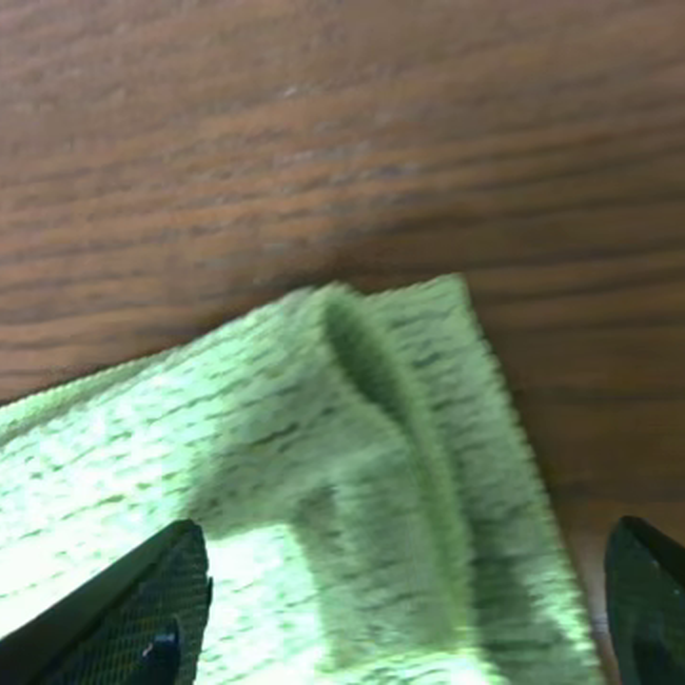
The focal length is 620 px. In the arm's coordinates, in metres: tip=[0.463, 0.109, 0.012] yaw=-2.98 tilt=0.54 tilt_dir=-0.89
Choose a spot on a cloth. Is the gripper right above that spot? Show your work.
Cloth: at (314, 430)
Where the gripper would land: (419, 543)
Error right in the image ≈ -0.019 m
Error up in the image ≈ 0.019 m
Image right, in the arm's axes = (cos(yaw), sin(yaw)) = (cos(-2.98), sin(-2.98)) = (-0.987, -0.161)
Image up, in the arm's axes = (-sin(yaw), cos(yaw)) = (0.161, -0.987)
Move = error right · image right + error up · image up = -0.019 · (-0.987, -0.161) + 0.019 · (0.161, -0.987) = (0.022, -0.016) m
New position = tip + move = (0.463, 0.109) + (0.022, -0.016) = (0.485, 0.093) m
Distance to move = √(0.022² + (-0.016)²) = 0.027 m
Lined up (within 0.02 m)? 0.027 ≥ 0.02, so no
